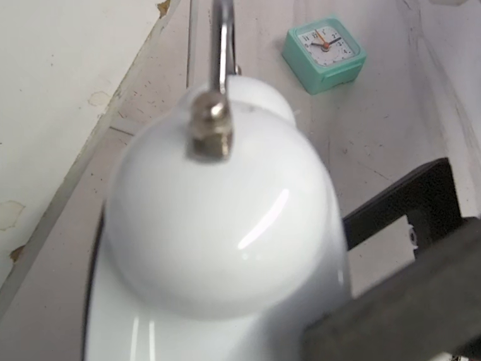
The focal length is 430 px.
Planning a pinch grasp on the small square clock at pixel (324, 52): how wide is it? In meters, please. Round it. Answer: I'd say 0.07 meters.
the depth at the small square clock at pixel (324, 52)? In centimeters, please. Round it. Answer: Estimated at 42 centimeters.
